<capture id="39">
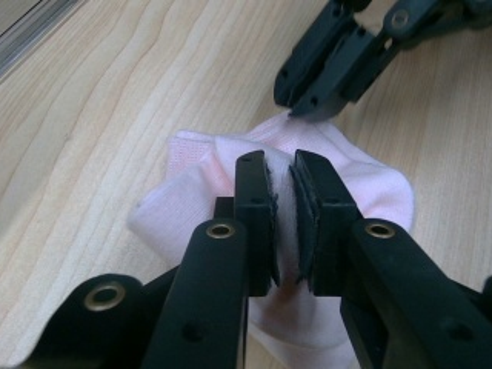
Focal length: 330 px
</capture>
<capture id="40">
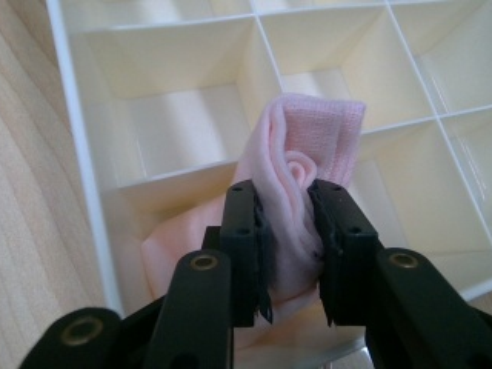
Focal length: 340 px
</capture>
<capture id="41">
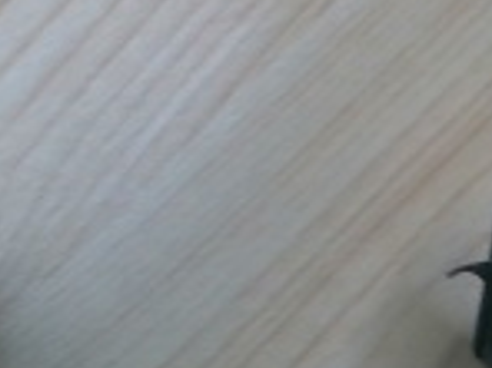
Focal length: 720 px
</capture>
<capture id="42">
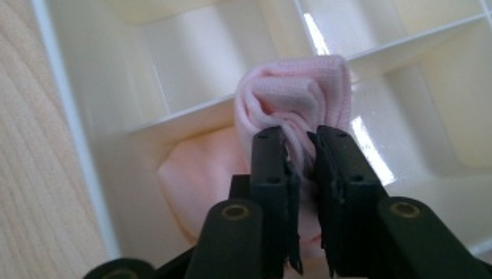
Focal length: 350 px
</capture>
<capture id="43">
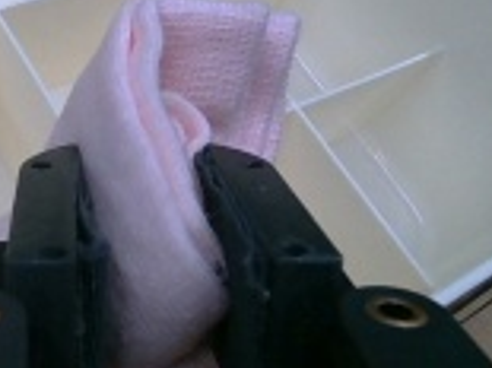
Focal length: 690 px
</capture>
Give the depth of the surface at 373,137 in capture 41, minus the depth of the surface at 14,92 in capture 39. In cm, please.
-4.7 cm
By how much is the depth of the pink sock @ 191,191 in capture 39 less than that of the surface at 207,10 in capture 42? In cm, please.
5.9 cm
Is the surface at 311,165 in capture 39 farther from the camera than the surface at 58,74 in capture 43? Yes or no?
no
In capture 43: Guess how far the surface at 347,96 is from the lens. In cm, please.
21.3 cm
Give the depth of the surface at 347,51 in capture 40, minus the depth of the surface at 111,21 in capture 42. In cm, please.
4.2 cm
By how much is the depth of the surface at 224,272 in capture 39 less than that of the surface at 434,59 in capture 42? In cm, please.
8.8 cm
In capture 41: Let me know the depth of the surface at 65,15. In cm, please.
12.6 cm
